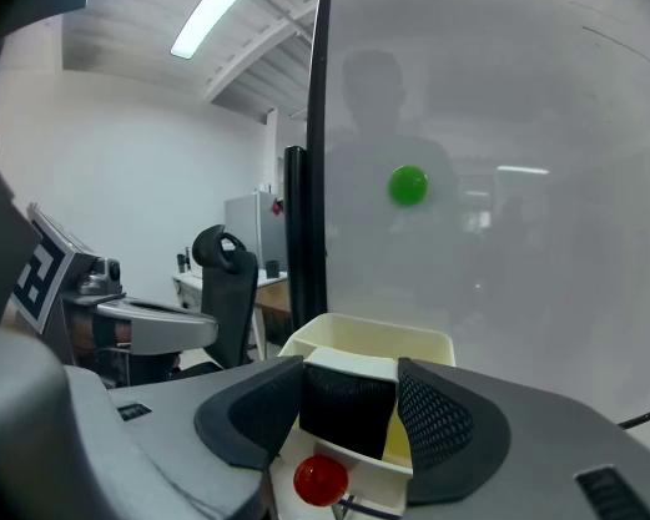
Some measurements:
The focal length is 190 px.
(1) How far into the scene is the surface at <243, 163>, counting from the camera? Answer in cm. Leave out the unit.
Solution: 242.3
(2) Calculate the distance from the eraser seen at <346, 403> to the surface at <236, 200>. Answer in cm. Leave out the unit.
Solution: 239.8
(3) Give the depth of the eraser seen at <346, 403> relative to the camera. Answer in cm. Leave out the unit.
Solution: 7.8
